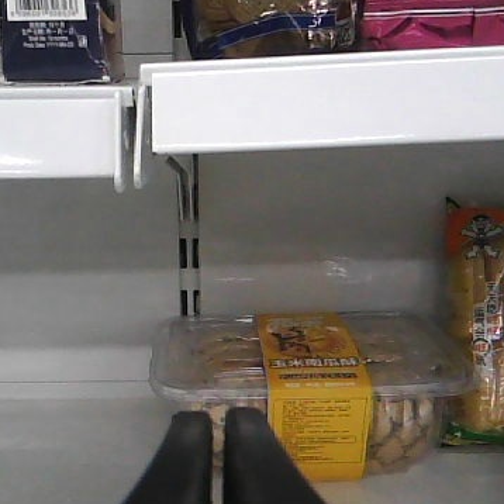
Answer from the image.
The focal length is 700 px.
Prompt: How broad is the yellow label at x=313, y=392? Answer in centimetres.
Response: About 7.4cm.

